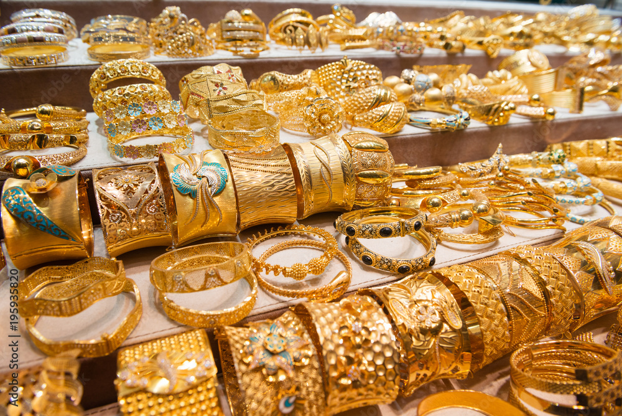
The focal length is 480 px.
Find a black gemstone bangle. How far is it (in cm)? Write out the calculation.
Location: (380, 223)
Opposite edges: (333, 224), (427, 218)
Size in the image = sqrt((427 - 333)^2 + (224 - 218)^2) = 94 px
Actual size: about 6.4 cm
Depth = focal length * actual size / size in the image = 480 * 6.4 / 94 = 32.7 cm
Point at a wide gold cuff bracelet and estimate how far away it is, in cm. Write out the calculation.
Location: (425, 330)
Opposite edges: (405, 278), (445, 378)
Size in the image = sqrt((445 - 405)^2 + (378 - 278)^2) = 108 px
Actual size: about 6.1 cm
Depth = focal length * actual size / size in the image = 480 * 6.1 / 108 = 27.1 cm
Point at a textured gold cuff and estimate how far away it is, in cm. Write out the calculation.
Location: (199, 196)
Opposite edges: (186, 155), (210, 236)
Size in the image = sqrt((210 - 186)^2 + (236 - 155)^2) = 84 px
Actual size: about 5.6 cm
Depth = focal length * actual size / size in the image = 480 * 5.6 / 84 = 32.0 cm
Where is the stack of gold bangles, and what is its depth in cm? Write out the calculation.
Location: (138, 110)
Opposite edges: (99, 66), (175, 152)
Size in the image = sqrt((175 - 99)^2 + (152 - 66)^2) = 115 px
Actual size: about 8.8 cm
Depth = focal length * actual size / size in the image = 480 * 8.8 / 115 = 36.7 cm
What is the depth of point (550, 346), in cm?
28.6
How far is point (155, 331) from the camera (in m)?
0.272
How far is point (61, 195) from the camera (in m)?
0.296
